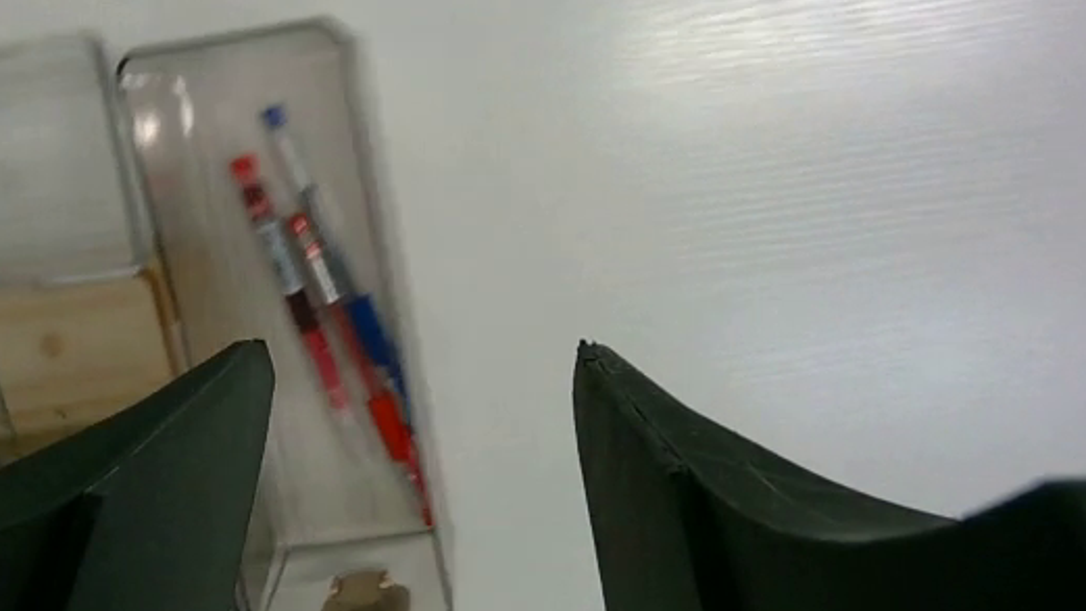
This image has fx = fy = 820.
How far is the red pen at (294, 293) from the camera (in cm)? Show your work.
True size ≈ 11.4 cm
Edges: (240, 157), (341, 411)
Size in pixels = √((341 − 240)² + (411 − 157)²) = 273 px
Depth = focal length × true size / size in pixels = 820 × 11.4 / 273 = 34.2 cm
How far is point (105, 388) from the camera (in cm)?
35.5
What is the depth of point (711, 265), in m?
0.337
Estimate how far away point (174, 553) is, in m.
0.103
